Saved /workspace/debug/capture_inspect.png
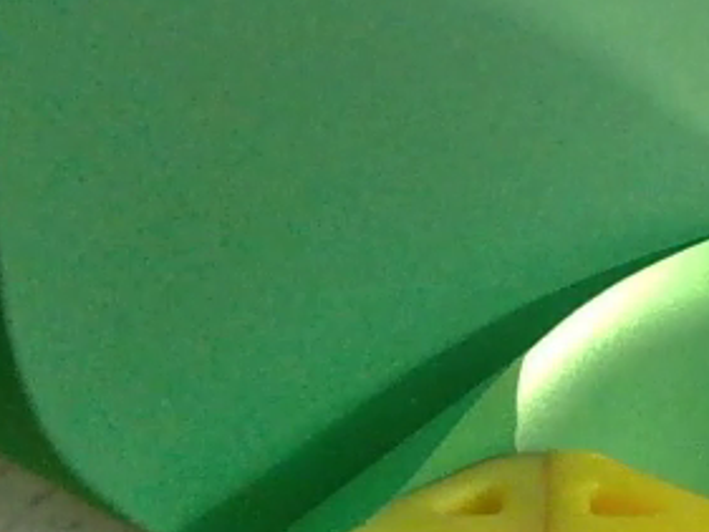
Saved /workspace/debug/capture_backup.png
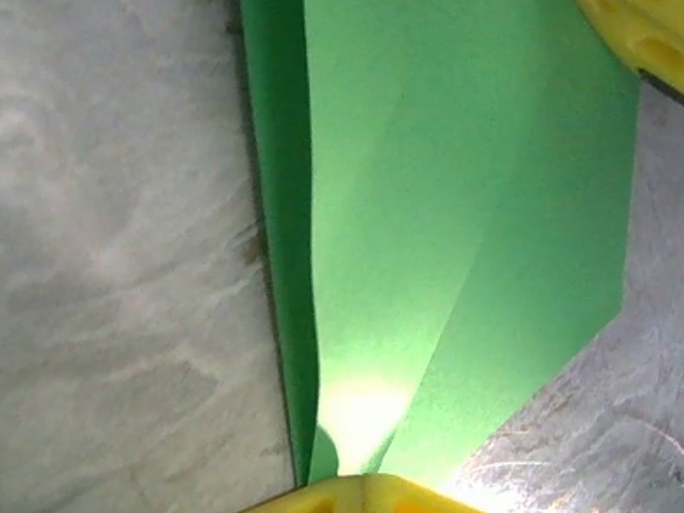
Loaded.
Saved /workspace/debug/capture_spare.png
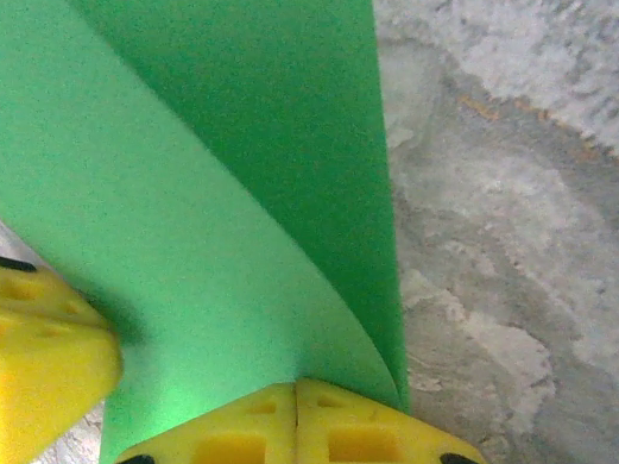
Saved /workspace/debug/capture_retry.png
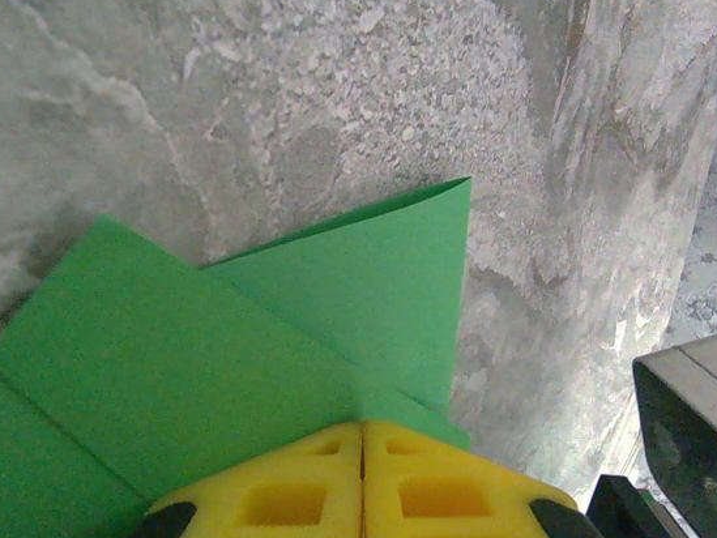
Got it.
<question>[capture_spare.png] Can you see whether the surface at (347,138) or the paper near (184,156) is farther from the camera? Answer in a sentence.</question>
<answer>My answer is the paper near (184,156).</answer>
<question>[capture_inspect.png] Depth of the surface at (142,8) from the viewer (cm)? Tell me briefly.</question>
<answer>About 5.2cm.</answer>
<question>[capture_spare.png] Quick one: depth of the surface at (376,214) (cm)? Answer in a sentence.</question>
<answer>The camera is 7.4cm from the surface at (376,214).</answer>
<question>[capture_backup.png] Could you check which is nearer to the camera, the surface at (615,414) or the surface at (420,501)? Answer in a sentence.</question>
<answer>The surface at (420,501) is closer to the camera.</answer>
